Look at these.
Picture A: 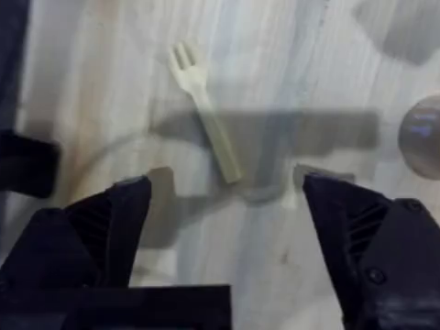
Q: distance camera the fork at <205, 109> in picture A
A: 26 cm
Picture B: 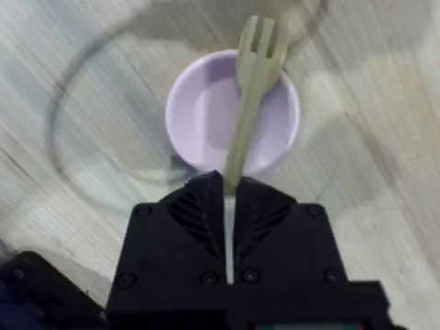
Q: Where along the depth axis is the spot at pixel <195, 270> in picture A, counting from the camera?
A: 28 cm
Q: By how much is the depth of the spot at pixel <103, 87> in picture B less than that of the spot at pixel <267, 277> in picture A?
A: 8 cm
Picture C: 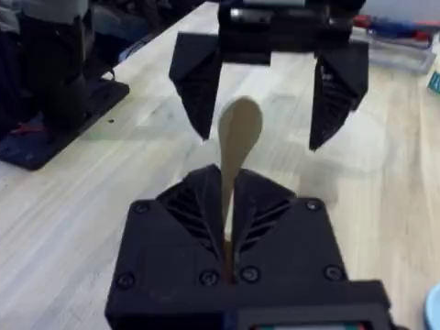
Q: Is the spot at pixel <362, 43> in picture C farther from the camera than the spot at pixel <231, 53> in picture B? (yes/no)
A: yes
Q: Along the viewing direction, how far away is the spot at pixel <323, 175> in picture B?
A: 23 cm
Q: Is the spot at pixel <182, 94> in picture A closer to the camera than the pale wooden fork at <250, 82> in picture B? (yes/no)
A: no
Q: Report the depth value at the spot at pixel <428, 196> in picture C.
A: 38 cm
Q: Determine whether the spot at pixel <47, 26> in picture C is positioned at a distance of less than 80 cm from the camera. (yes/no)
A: yes
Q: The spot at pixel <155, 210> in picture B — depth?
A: 16 cm
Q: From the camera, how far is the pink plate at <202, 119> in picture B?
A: 20 cm
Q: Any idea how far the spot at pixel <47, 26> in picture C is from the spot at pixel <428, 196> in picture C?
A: 46 cm
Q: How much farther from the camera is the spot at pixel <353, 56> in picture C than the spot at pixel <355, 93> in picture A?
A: 5 cm
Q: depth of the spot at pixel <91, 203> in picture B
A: 24 cm
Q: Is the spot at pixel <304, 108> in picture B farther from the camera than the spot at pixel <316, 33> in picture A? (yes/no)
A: no
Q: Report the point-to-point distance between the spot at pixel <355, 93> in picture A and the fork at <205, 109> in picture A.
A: 11 cm
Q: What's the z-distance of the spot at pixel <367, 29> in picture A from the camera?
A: 23 cm
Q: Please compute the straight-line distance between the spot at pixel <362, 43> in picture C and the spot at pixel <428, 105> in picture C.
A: 30 cm
